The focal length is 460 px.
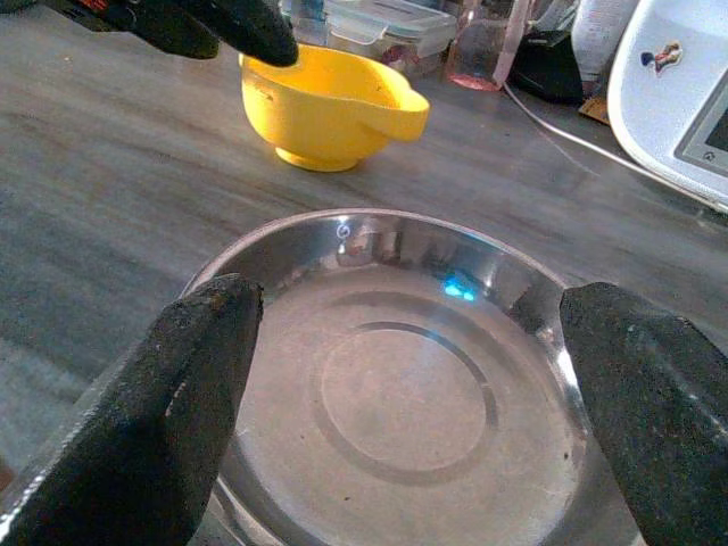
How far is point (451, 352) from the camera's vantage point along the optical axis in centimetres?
19.0

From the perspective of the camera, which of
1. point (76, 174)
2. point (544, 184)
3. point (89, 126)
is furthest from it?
point (544, 184)

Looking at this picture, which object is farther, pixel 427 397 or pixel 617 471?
pixel 427 397

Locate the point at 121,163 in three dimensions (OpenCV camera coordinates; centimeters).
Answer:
(-14.3, -5.9, 27.0)

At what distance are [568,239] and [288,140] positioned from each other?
0.618ft

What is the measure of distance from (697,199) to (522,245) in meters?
0.20

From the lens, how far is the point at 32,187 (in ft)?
0.78

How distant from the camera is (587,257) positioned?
28.6cm

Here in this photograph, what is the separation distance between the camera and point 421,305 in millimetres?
205

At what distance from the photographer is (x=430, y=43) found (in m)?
0.48

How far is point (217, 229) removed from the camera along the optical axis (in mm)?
236

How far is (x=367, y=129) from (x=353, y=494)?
0.19 meters

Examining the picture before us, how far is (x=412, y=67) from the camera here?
480 millimetres

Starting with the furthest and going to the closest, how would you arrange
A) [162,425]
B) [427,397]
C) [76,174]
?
[76,174]
[427,397]
[162,425]

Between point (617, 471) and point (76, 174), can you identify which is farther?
point (76, 174)

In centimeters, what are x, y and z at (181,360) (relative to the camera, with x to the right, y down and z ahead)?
(-2.6, 1.4, 6.4)

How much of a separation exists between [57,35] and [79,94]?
0.471ft

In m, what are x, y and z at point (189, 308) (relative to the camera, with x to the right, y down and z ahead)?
(-0.029, 0.007, 0.076)

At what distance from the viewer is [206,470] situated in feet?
0.24

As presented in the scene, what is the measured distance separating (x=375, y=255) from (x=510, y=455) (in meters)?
0.10

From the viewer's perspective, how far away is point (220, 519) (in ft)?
0.40

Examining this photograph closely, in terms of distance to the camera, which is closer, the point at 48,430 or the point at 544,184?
the point at 48,430

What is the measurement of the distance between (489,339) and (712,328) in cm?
14.9
